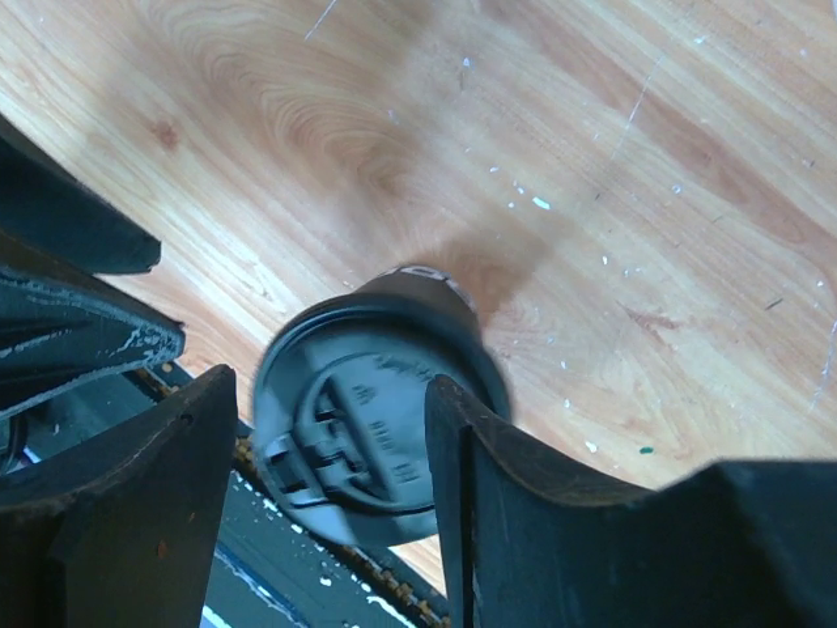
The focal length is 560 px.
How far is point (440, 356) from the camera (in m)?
0.17
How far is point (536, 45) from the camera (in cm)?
23.4
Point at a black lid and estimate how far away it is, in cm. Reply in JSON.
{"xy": [358, 353], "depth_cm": 16.9}
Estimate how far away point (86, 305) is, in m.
0.15
